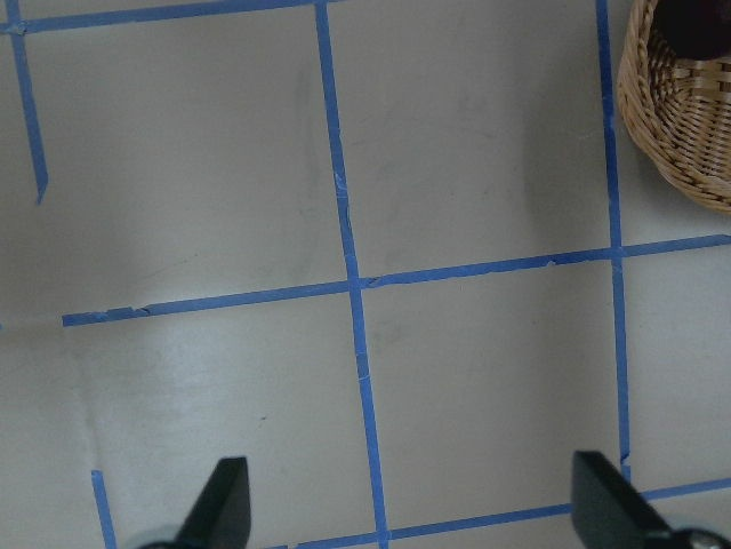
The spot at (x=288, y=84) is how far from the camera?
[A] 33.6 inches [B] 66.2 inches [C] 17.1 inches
C

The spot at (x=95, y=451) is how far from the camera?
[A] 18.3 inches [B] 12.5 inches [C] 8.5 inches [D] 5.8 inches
A

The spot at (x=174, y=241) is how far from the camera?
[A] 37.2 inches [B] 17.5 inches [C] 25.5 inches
B

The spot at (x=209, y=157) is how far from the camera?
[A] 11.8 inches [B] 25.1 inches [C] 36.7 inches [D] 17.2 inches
D

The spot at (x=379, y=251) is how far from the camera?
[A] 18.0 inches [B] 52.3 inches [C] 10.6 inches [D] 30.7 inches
A

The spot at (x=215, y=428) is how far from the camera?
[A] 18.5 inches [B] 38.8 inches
A

